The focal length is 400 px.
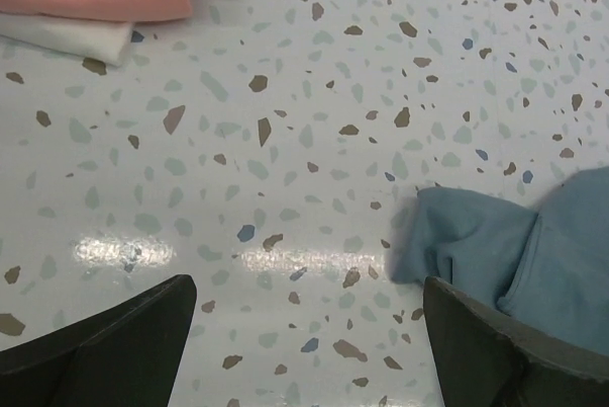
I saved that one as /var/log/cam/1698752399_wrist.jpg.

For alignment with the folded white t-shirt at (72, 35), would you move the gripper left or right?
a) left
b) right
a
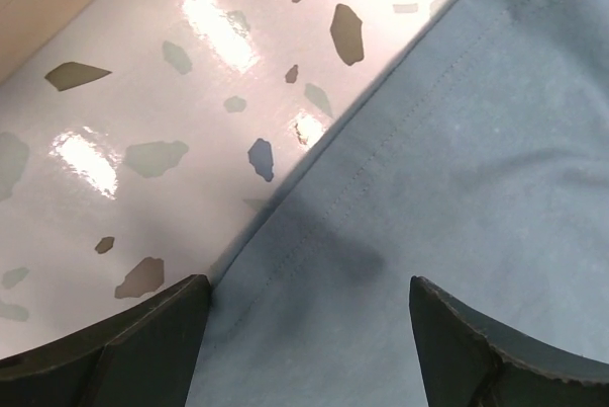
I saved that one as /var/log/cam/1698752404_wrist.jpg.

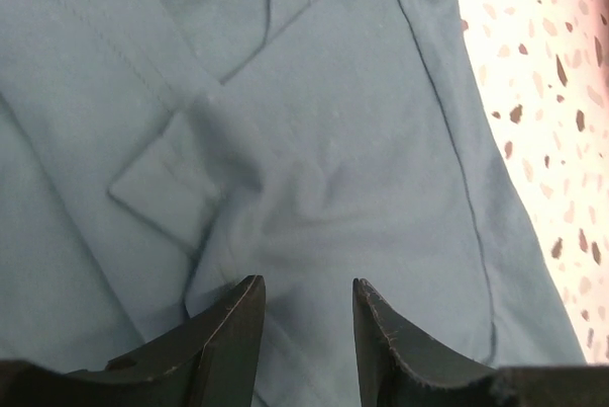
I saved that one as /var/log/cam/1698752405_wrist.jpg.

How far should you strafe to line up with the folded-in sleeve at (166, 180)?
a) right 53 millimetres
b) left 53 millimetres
b
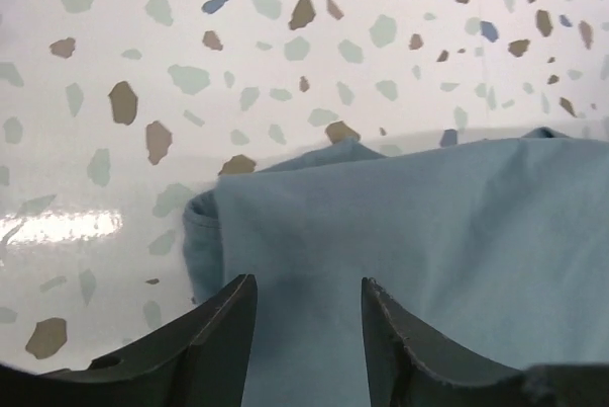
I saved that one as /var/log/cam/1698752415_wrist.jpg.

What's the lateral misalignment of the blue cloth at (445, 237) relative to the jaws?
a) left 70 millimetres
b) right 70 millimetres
b
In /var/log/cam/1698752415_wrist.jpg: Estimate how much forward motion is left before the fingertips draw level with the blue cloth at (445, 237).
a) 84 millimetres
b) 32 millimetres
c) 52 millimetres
c
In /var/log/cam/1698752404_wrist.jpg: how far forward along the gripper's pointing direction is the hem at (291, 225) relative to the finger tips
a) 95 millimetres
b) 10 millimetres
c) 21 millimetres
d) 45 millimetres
c
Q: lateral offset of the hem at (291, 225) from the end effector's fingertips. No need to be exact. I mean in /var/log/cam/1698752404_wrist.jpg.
left 7 millimetres
